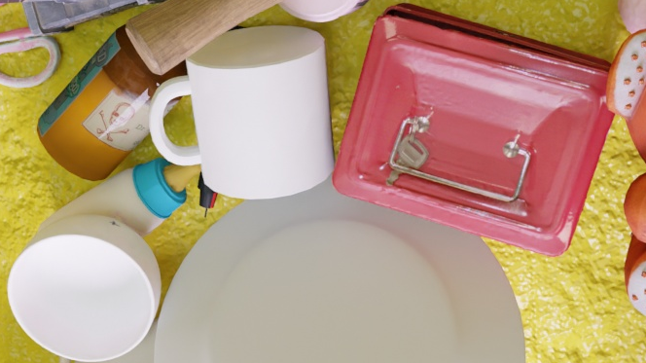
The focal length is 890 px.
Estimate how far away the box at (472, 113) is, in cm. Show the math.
Opposite edges: (354, 94), (596, 163)
Real size ≈ 16.2 cm
Apparent size = √((596 − 354)² + (163 − 94)²) = 252 px
Distance = focal length × real size ÷ apparent size = 890 × 16.2 ÷ 252 = 57.2 cm
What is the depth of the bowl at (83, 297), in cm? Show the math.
Opposite edges: (6, 288), (160, 288)
Real size ≈ 10.9 cm
Apparent size = 160 − 6 = 154 px
Distance = focal length × real size ÷ apparent size = 890 × 10.9 ÷ 154 = 63.0 cm
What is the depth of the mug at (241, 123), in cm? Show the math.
Opposite edges: (150, 113), (330, 113)
Real size ≈ 12.1 cm
Apparent size = 330 − 150 = 180 px
Distance = focal length × real size ÷ apparent size = 890 × 12.1 ÷ 180 = 59.8 cm
